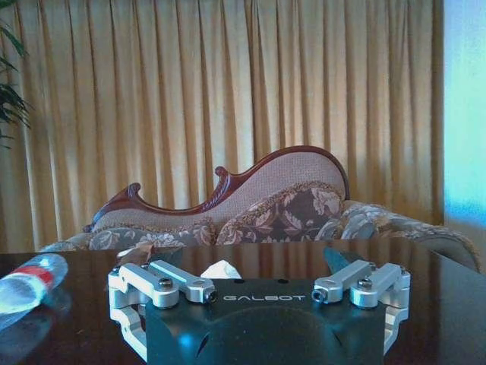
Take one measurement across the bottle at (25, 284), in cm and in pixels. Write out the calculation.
Actual span ≈ 6.6 cm
Edges: (15, 269), (39, 305)
Apparent span = √((39 - 15)² + (305 - 269)²) = 43 px
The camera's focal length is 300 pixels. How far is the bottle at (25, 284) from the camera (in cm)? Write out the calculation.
Depth = focal length × actual span / apparent span = 300 × 6.6 / 43 = 46.0 cm
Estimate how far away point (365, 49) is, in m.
2.40
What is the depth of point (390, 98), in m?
2.42
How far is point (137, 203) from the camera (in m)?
1.91
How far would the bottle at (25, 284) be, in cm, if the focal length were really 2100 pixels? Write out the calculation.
Depth = focal length × actual span / apparent span = 2100 × 6.6 / 43 = 322.3 cm
